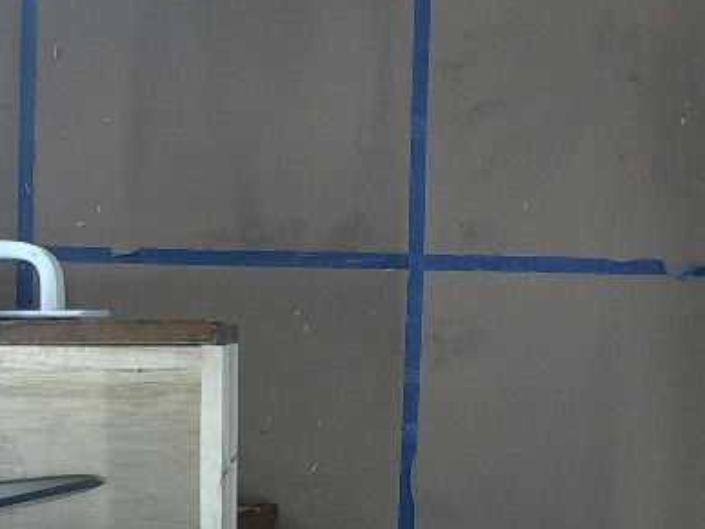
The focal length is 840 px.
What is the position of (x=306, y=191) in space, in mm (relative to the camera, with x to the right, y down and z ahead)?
(-29, -45, 528)

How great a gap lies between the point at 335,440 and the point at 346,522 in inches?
2.07

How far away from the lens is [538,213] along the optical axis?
20.96 inches

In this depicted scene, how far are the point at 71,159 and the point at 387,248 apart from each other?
0.204 m

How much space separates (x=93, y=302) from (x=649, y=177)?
1.159 ft

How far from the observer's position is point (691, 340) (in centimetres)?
53.3

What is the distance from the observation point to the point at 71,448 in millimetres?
396

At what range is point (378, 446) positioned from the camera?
0.525 metres

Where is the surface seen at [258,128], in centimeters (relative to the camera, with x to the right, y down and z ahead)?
(-5.8, -8.4, 52.8)

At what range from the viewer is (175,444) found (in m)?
0.398

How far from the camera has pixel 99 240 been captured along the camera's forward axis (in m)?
0.522

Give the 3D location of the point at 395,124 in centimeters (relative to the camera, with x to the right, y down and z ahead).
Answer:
(2.6, -8.6, 53.1)

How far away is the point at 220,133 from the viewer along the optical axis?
0.527m

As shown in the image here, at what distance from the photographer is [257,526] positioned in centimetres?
49.0

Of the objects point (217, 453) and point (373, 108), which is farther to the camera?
point (373, 108)

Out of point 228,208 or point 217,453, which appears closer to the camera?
point 217,453

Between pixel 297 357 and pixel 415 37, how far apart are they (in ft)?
0.688

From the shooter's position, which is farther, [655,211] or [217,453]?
[655,211]

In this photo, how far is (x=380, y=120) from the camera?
1.741 feet

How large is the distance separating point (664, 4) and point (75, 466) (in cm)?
43.5

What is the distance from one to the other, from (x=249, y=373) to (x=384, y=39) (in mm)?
222
